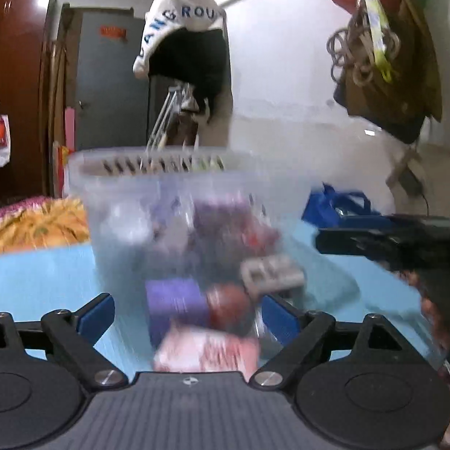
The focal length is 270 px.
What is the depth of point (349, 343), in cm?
8.4
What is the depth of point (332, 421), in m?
0.041
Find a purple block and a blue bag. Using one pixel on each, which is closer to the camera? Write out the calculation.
Purple block: pixel (176, 299), depth ≈ 21.2 cm
Blue bag: pixel (328, 208), depth ≈ 71.9 cm
Depths: 21.2 < 71.9
Closer to the camera: purple block
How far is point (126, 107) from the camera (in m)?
2.448
